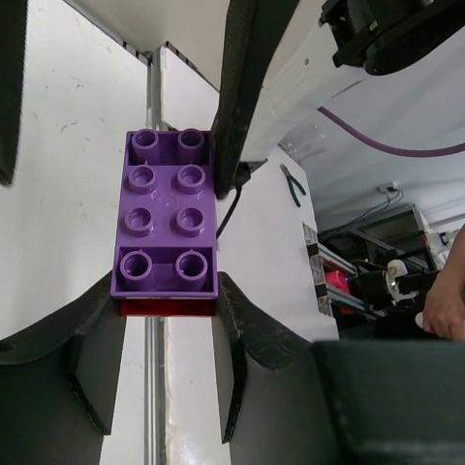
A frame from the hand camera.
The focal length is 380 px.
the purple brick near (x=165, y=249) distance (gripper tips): 31 mm
